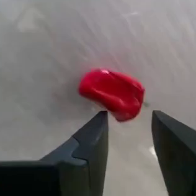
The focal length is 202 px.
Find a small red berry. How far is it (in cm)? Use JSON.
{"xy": [112, 93], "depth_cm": 11.0}
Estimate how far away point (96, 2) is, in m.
0.12
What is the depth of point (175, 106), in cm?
14.5
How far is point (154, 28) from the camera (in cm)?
12.9
